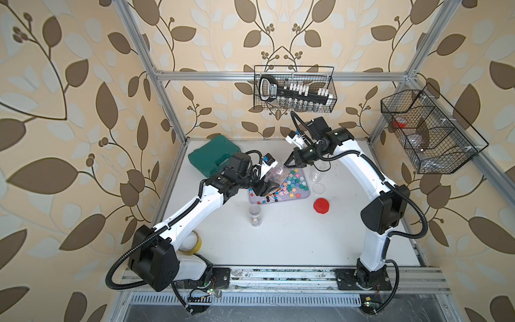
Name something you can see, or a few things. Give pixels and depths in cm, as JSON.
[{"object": "open clear jar of candies", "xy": [255, 211], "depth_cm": 84.6}, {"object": "clear jar lid", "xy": [319, 188], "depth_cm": 101.2}, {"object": "black socket set holder", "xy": [298, 96], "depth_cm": 84.9}, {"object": "red lidded jar in basket", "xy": [401, 123], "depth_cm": 82.5}]
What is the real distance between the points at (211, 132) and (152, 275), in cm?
91.0
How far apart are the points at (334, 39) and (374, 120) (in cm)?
54.4
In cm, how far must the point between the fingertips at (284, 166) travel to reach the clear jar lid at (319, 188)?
32.3
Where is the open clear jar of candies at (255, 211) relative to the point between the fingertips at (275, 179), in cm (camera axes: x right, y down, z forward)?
-8.2, 14.2, 6.9
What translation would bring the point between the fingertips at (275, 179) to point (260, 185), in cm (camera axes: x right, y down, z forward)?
-5.6, 0.9, -8.8
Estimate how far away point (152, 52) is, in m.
0.875
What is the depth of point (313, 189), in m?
1.004
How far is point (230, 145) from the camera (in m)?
1.161
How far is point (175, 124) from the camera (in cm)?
113.8
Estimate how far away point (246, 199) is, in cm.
96.8
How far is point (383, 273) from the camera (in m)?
0.662
